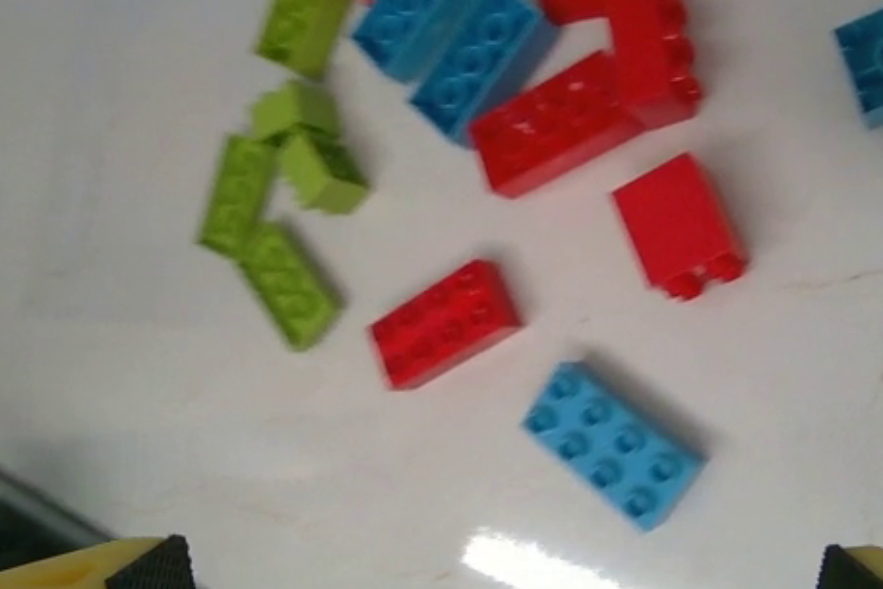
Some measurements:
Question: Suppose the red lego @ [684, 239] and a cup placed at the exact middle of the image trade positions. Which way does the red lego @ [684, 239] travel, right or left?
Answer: left

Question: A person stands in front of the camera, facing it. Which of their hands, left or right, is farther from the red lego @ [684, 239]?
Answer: right

